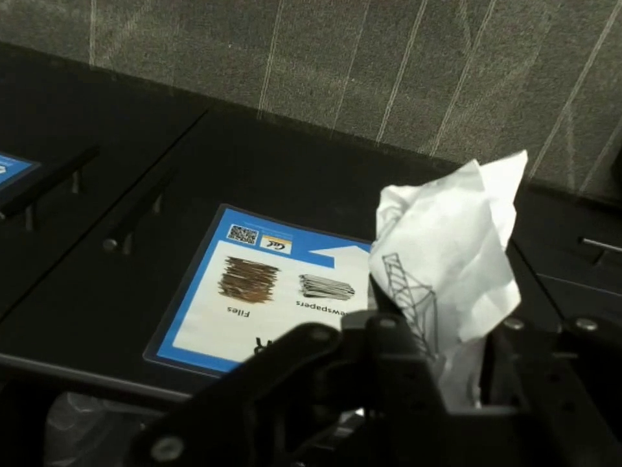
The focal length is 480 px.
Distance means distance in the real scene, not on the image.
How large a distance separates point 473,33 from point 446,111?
136mm

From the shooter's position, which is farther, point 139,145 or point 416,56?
point 416,56

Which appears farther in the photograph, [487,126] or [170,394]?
[487,126]

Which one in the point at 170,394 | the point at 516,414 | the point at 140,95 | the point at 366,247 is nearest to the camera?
the point at 516,414

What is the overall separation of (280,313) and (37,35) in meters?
0.772

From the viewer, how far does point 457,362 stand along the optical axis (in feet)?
0.417

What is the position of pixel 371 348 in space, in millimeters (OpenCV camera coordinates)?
(14, 27, 112)

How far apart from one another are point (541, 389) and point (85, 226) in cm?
39.3

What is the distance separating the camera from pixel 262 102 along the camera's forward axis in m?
0.884

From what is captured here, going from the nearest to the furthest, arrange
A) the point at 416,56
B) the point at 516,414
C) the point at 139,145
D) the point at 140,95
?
the point at 516,414, the point at 139,145, the point at 140,95, the point at 416,56

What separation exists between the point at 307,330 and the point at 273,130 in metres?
0.678

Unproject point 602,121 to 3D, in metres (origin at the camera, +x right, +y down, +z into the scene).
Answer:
(0.543, -0.209, 0.879)

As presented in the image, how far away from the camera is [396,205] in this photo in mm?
156

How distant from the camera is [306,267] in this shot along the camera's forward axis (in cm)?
43.7

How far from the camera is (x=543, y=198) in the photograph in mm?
825

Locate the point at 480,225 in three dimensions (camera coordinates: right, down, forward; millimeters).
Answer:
(51, -2, 141)

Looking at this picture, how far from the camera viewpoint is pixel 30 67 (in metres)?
0.728

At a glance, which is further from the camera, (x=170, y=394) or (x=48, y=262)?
(x=48, y=262)

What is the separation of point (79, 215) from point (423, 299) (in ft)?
1.191

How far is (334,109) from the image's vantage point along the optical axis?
885 millimetres

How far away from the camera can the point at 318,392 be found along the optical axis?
0.118 meters

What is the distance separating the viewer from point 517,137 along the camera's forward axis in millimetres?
900
